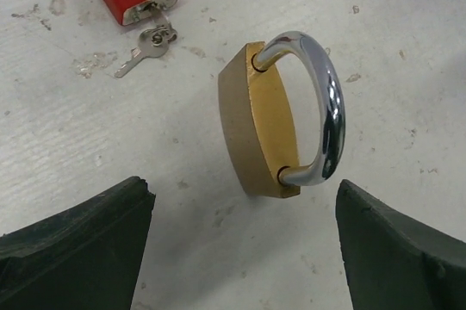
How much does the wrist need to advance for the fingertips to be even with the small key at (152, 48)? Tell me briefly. About 3.0 inches along the axis.
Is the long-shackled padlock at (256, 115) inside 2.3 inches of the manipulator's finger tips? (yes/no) yes
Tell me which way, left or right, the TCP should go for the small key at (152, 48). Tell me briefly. Hmm, left.
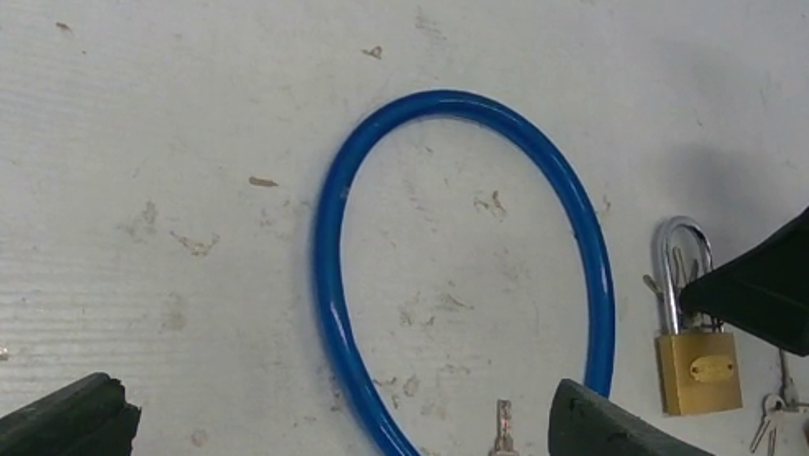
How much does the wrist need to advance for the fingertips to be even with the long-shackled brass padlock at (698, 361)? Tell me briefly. About 6.0 inches along the axis.
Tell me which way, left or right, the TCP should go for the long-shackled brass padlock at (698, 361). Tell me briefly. Hmm, right.
